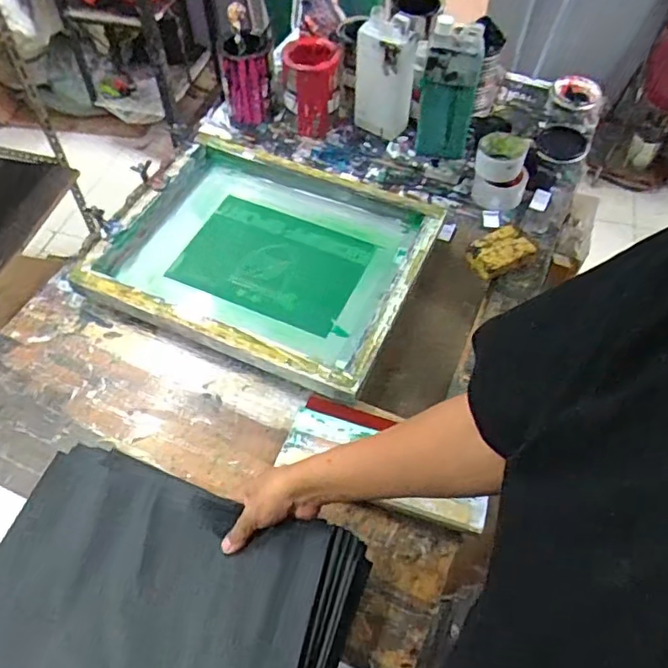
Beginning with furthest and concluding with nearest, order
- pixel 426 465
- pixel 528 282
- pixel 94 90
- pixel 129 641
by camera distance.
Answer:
pixel 94 90
pixel 528 282
pixel 129 641
pixel 426 465

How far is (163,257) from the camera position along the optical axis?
3.224 ft

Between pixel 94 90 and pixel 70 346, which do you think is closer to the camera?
pixel 70 346

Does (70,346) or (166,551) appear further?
(70,346)

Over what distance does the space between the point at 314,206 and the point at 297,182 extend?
0.059 m

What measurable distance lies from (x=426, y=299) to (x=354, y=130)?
41.1 cm

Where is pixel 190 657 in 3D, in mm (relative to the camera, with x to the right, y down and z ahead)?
(-153, 346, 602)

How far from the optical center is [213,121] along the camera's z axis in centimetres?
119.7

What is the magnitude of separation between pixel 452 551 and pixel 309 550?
18.5cm

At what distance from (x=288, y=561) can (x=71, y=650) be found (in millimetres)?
243

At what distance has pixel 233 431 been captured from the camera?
79.9cm

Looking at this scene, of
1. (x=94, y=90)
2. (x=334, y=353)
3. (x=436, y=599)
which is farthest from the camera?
(x=94, y=90)

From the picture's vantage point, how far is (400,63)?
103.3cm

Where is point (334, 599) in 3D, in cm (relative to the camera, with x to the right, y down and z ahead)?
(0.0, 30.0, 63.6)

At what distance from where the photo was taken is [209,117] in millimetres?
1199

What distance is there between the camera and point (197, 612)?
0.623 meters

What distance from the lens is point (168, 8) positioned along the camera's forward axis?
205.0 cm

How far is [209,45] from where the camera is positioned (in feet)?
7.758

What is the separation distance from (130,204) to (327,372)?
0.535m

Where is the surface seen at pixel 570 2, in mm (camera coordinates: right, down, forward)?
(965, -1349, 2295)

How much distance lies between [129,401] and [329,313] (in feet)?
1.100

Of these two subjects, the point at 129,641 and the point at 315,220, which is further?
the point at 315,220

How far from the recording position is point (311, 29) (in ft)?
3.708
